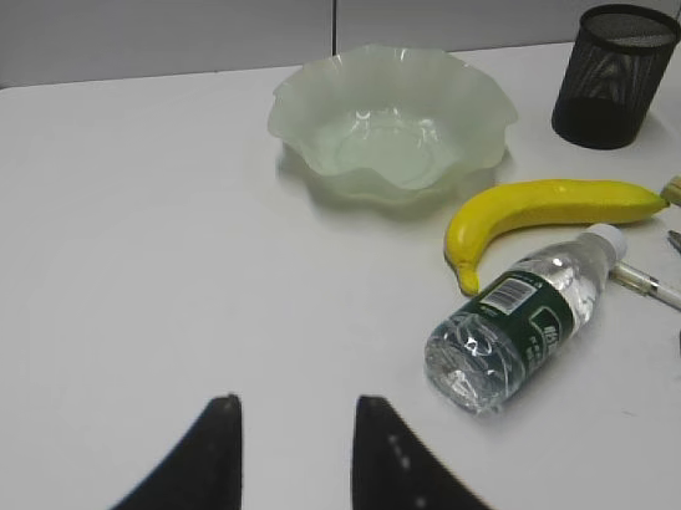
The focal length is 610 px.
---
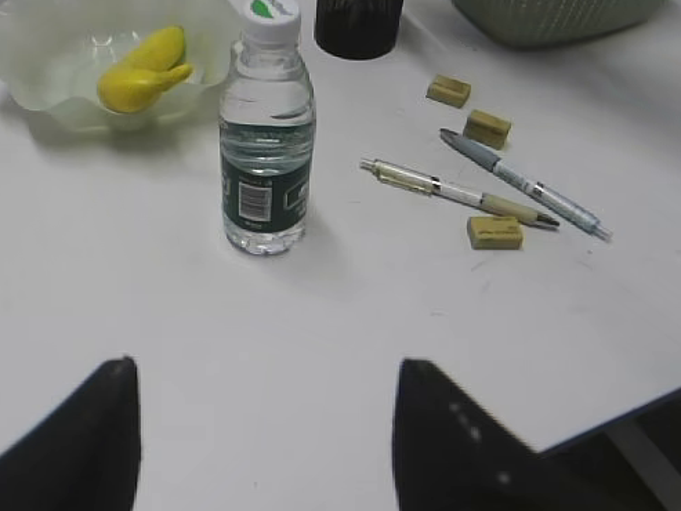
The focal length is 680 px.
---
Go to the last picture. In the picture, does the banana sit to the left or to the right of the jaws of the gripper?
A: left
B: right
A
